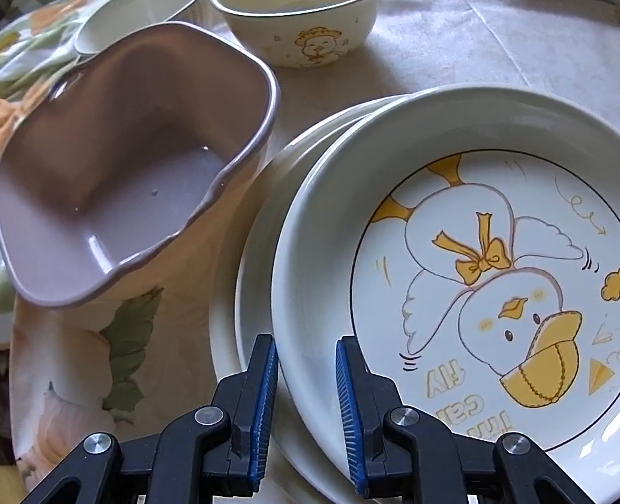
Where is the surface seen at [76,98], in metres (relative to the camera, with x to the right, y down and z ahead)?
(-0.150, -0.099, 0.189)

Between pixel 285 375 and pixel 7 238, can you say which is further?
pixel 7 238

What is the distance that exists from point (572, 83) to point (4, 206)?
0.388 meters

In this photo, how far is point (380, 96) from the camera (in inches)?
8.76

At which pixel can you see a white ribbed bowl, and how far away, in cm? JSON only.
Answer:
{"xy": [140, 9], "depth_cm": 25.3}

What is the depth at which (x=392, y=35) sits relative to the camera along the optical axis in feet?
0.811

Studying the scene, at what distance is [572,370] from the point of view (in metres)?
0.122

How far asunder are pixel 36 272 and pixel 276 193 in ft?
0.407

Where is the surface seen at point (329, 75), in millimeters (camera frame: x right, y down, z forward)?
(13, -121, 234)

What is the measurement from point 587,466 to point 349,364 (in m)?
0.109

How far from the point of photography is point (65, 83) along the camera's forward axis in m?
0.182

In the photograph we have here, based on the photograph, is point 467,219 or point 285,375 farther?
point 467,219

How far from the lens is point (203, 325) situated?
6.90 inches

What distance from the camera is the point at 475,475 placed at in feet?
0.204

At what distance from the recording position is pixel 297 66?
225 millimetres

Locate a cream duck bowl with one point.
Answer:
[302, 6]

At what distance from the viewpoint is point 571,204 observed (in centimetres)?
15.4

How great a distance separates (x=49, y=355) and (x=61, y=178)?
0.112 metres

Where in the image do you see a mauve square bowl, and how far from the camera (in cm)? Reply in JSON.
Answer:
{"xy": [128, 174], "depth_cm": 21.8}

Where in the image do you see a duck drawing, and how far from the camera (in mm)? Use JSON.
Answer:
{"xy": [488, 270], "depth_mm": 148}

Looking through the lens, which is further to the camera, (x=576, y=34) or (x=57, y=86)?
(x=576, y=34)
